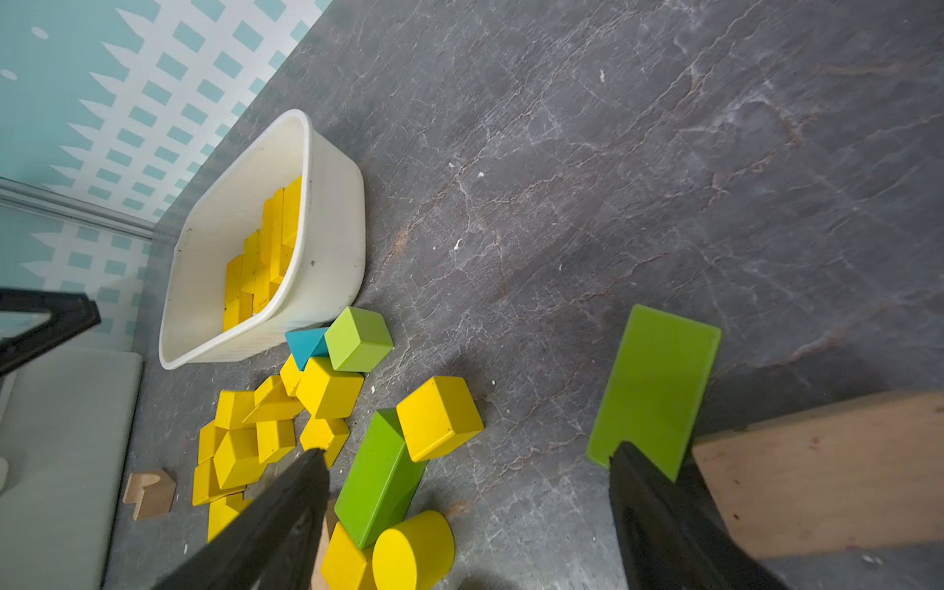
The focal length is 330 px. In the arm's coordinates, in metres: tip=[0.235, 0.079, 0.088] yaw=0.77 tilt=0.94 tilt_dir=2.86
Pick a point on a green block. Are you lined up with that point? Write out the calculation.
Green block: at (663, 363)
Spot straight below the gripper: (560, 446)
Gap right in the picture ~ 0.050 m
Gap up in the picture ~ 0.031 m
Picture right, in the arm's axes = (cos(yaw), sin(yaw)) = (cos(0.77), sin(0.77)) = (0.718, 0.696)
Picture up, in the arm's axes = (-sin(yaw), cos(yaw)) = (-0.696, 0.718)
Move = gap right * picture right + gap up * picture up = 0.050 * (0.718, 0.696) + 0.031 * (-0.696, 0.718) = (0.014, 0.057) m
New position = tip + move = (0.235, 0.079) + (0.014, 0.057) = (0.249, 0.136) m
Distance to move = sqrt(0.014**2 + 0.057**2) = 0.059 m
Lined up (within 0.02 m)? 0.059 >= 0.02, so no
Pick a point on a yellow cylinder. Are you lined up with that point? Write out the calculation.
Yellow cylinder: at (414, 549)
Spot straight below the gripper: (560, 446)
Gap right in the picture ~ -0.066 m
Gap up in the picture ~ -0.045 m
Picture right, in the arm's axes = (cos(yaw), sin(yaw)) = (cos(0.77), sin(0.77)) = (0.718, 0.696)
Picture up, in the arm's axes = (-sin(yaw), cos(yaw)) = (-0.696, 0.718)
Move = gap right * picture right + gap up * picture up = -0.066 * (0.718, 0.696) + (-0.045) * (-0.696, 0.718) = (-0.016, -0.078) m
New position = tip + move = (0.235, 0.079) + (-0.016, -0.078) = (0.219, 0.001) m
Distance to move = sqrt((-0.016)**2 + (-0.078)**2) = 0.080 m
Lined up (within 0.02 m)? 0.080 >= 0.02, so no
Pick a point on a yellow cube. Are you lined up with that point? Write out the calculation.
Yellow cube: at (437, 412)
Spot straight below the gripper: (560, 446)
Gap right in the picture ~ -0.051 m
Gap up in the picture ~ 0.013 m
Picture right, in the arm's axes = (cos(yaw), sin(yaw)) = (cos(0.77), sin(0.77)) = (0.718, 0.696)
Picture up, in the arm's axes = (-sin(yaw), cos(yaw)) = (-0.696, 0.718)
Move = gap right * picture right + gap up * picture up = -0.051 * (0.718, 0.696) + 0.013 * (-0.696, 0.718) = (-0.046, -0.026) m
New position = tip + move = (0.235, 0.079) + (-0.046, -0.026) = (0.189, 0.053) m
Distance to move = sqrt((-0.046)**2 + (-0.026)**2) = 0.053 m
Lined up (within 0.02 m)? 0.053 >= 0.02, so no
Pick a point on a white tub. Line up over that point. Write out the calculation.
White tub: at (319, 287)
Spot straight below the gripper: (560, 446)
Gap right in the picture ~ -0.146 m
Gap up in the picture ~ 0.087 m
Picture right, in the arm's axes = (cos(yaw), sin(yaw)) = (cos(0.77), sin(0.77)) = (0.718, 0.696)
Picture up, in the arm's axes = (-sin(yaw), cos(yaw)) = (-0.696, 0.718)
Move = gap right * picture right + gap up * picture up = -0.146 * (0.718, 0.696) + 0.087 * (-0.696, 0.718) = (-0.165, -0.039) m
New position = tip + move = (0.235, 0.079) + (-0.165, -0.039) = (0.070, 0.040) m
Distance to move = sqrt((-0.165)**2 + (-0.039)**2) = 0.170 m
Lined up before moving (within 0.02 m)? 0.170 >= 0.02, so no
